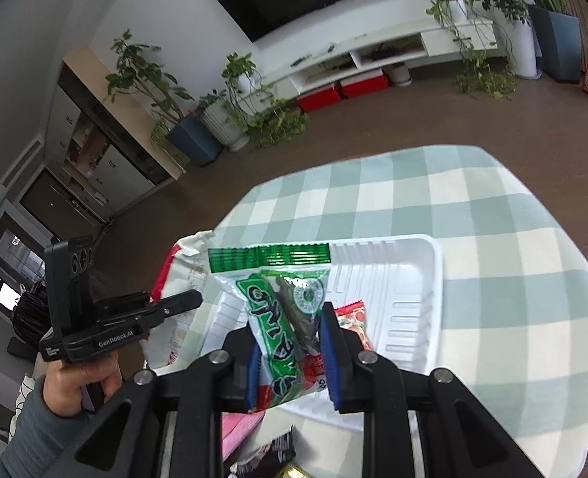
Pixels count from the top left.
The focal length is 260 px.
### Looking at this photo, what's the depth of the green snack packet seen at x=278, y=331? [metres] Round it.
Roughly 0.09 metres.

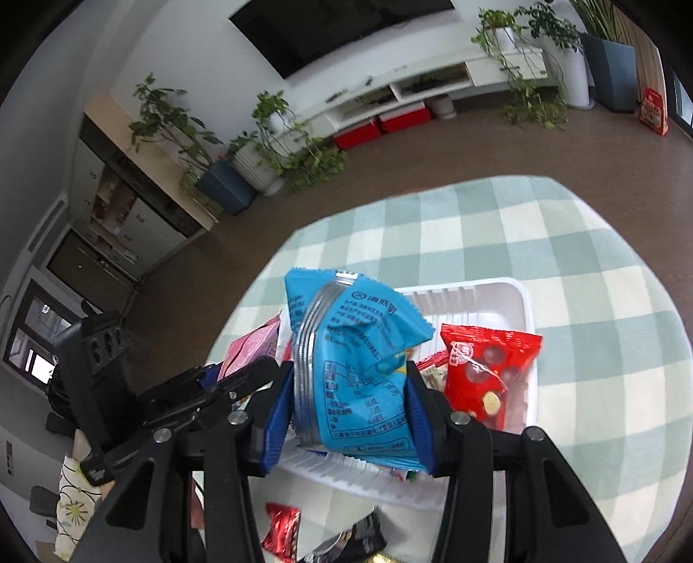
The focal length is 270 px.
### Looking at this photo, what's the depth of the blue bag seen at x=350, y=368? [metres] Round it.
Roughly 0.10 metres.

